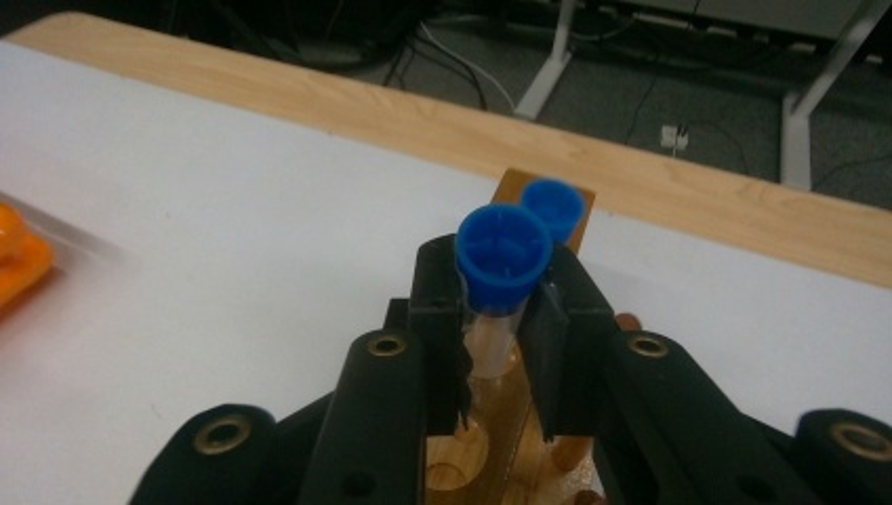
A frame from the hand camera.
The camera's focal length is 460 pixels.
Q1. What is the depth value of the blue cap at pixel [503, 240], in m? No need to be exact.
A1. Around 0.09 metres

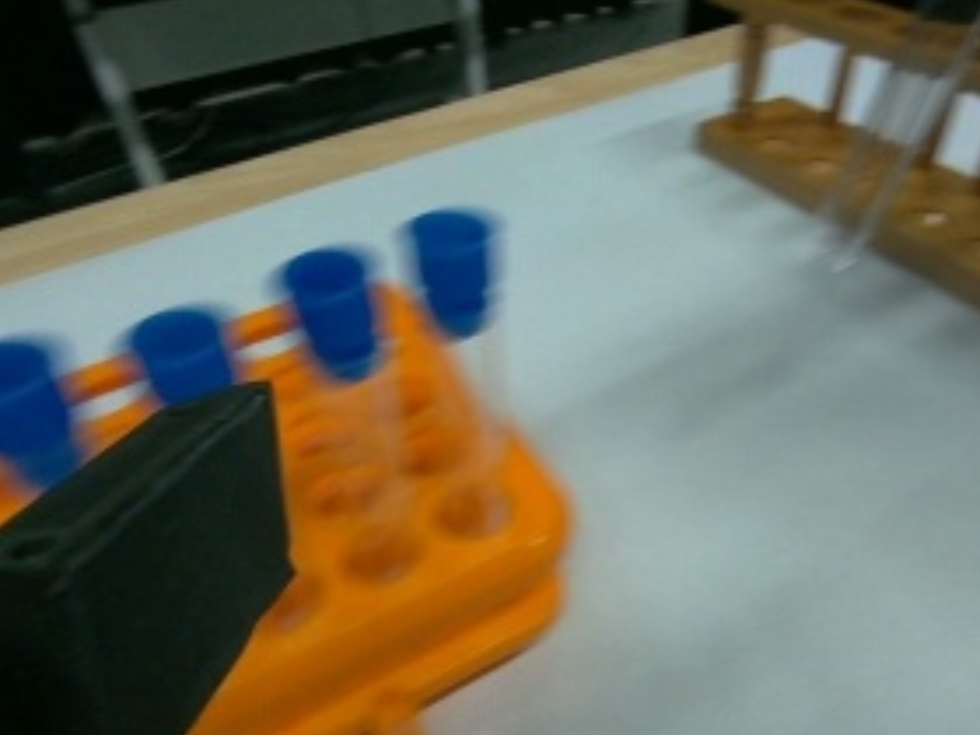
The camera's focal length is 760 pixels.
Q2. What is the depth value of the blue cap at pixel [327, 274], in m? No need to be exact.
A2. Around 0.12 metres

